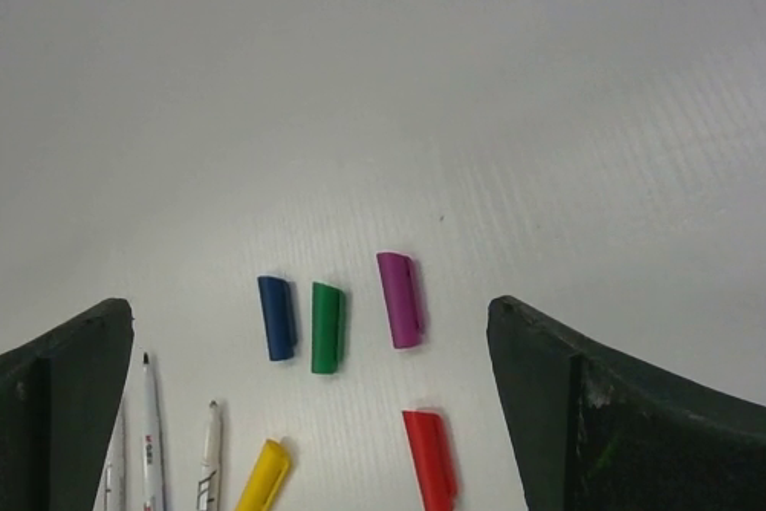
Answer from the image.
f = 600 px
Filling the blank in 'the blue cap located at 274,291 is to the ___ of the red cap located at 427,429', which word makes it true, right or left?
=> Left
After applying np.flipud to the image, which would appear higher, the green cap located at 327,299 or the red cap located at 427,429?
=> The red cap
Suppose the gripper picks items starting from the bottom of the frame and working up. Which of the red cap located at 427,429 or the green cap located at 327,299 does it pick first?
=> The red cap
After turning this image a quarter turn clockwise, is the red cap located at 427,429 above or below the blue cap located at 274,291?
=> Below
